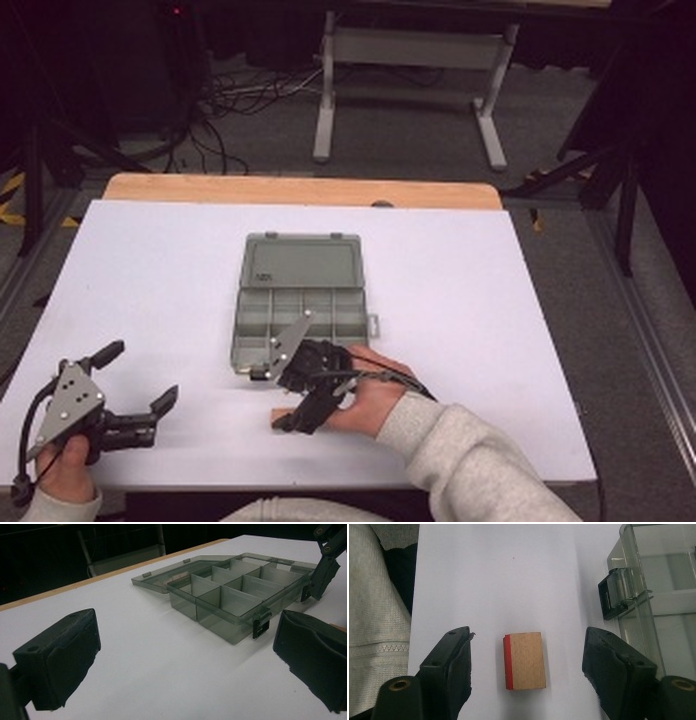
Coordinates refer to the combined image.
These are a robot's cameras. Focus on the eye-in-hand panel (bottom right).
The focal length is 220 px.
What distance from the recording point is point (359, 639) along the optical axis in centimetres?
17.0

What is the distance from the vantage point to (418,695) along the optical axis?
0.06 metres

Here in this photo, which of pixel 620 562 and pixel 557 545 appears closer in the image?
pixel 620 562

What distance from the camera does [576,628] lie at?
0.517 ft

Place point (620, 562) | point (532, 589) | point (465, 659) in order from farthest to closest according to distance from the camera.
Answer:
point (532, 589)
point (620, 562)
point (465, 659)

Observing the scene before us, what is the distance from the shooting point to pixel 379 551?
221 mm

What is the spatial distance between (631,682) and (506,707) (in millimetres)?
95

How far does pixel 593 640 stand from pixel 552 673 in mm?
64

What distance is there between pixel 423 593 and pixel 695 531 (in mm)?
191

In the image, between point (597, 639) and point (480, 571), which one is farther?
point (480, 571)

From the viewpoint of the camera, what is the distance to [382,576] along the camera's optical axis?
19.6 centimetres

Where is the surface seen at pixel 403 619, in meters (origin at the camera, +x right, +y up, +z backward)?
(-0.104, 0.002, -0.184)

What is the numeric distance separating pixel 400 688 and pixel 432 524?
0.16 meters

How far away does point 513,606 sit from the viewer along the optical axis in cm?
16.2

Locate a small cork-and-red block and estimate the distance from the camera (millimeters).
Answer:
(525,660), 136 millimeters

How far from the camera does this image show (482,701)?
0.474 ft

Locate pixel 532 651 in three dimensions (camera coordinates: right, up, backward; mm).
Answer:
(6, -19, -138)

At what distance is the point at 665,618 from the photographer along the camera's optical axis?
15.7cm
